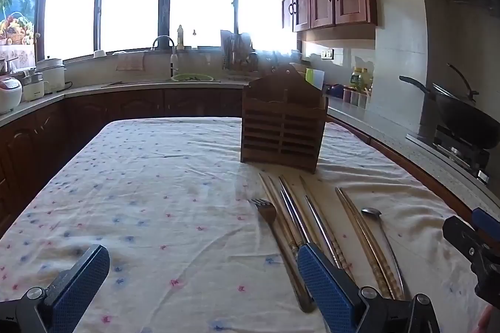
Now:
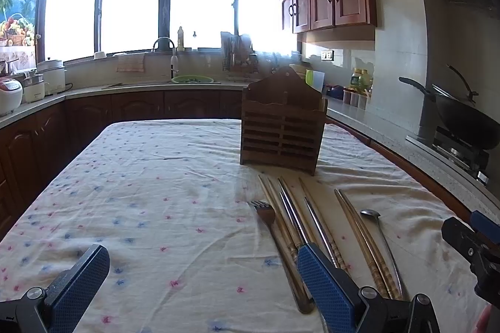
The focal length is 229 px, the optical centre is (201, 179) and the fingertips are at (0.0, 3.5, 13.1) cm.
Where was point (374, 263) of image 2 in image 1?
[376, 261]
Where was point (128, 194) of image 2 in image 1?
[128, 192]
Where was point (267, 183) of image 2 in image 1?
[268, 181]
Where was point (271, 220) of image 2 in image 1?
[272, 218]
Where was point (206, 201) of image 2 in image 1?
[206, 199]
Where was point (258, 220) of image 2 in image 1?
[259, 219]
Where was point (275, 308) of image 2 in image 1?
[276, 307]
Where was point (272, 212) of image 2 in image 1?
[273, 210]
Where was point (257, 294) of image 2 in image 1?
[258, 293]
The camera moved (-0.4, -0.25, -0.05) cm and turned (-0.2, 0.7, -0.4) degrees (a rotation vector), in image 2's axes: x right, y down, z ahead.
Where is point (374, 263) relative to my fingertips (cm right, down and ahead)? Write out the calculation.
In image 1: (376, 261)
Lens distortion: too large to triangulate
Depth ~ 18.4 cm
Right of the camera ~ 18.9 cm
Down from the camera ~ 9.1 cm
Offset = (right, down, depth) - fingertips = (18.9, 9.1, 18.4) - (0.0, 3.5, 13.1) = (18.9, 5.6, 5.3) cm
Between the fingers? no
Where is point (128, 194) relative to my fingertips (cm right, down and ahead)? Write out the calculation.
In image 1: (128, 192)
Lens distortion: small
Corrected for the turn = (128, 192) rotated by (0.2, -0.7, 0.4) degrees = (125, 191)
Parallax in x = 125 - 128 = -3 px, too small to triangulate
Depth ~ 31.1 cm
Right of the camera ~ -10.4 cm
Down from the camera ~ 2.1 cm
Offset = (right, down, depth) - fingertips = (-10.4, 2.1, 31.1) - (0.0, 3.5, 13.1) = (-10.4, -1.4, 18.0) cm
Between the fingers? no
